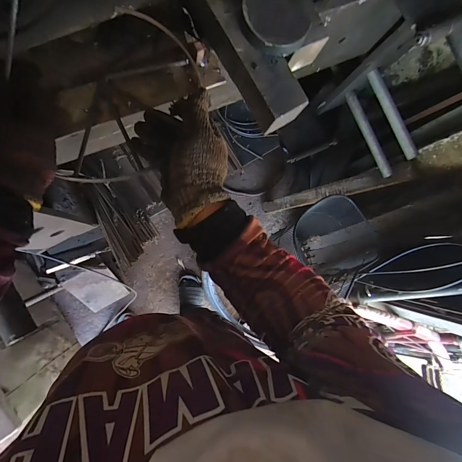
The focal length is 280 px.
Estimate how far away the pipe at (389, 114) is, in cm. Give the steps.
Edges: (371, 71), (413, 159)
Actual size ~ 23.0 cm
Size in pixels = sqrt((413 - 371)**2 + (159 - 71)**2) = 98 px
Distance = focal length * actual size / size in pixels = 280 * 23.0 / 98 = 65.7 cm
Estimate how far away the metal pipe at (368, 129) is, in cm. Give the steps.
Edges: (348, 93), (388, 177)
Actual size ~ 25.5 cm
Size in pixels = sqrt((388 - 348)**2 + (177 - 93)**2) = 93 px
Distance = focal length * actual size / size in pixels = 280 * 25.5 / 93 = 76.8 cm
